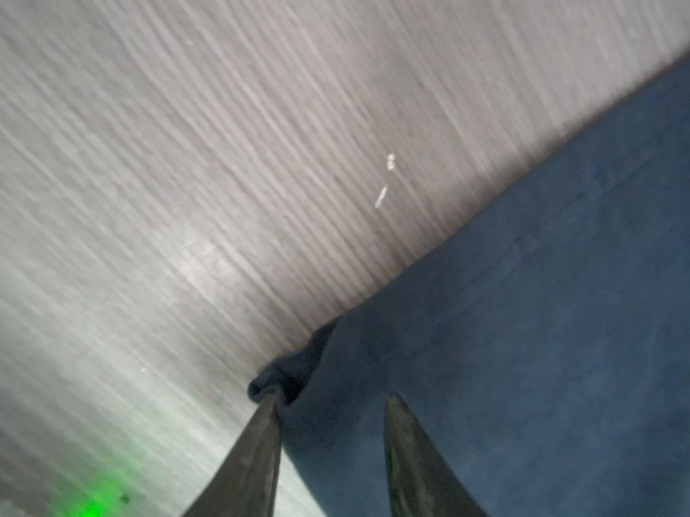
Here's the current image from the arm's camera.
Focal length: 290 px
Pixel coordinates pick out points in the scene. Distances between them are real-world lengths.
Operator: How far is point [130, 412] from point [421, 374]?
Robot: approx 102 millimetres
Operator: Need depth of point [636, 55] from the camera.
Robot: 106 millimetres.
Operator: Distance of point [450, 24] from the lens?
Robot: About 92 millimetres from the camera.
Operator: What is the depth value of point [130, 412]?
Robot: Close to 95 millimetres.
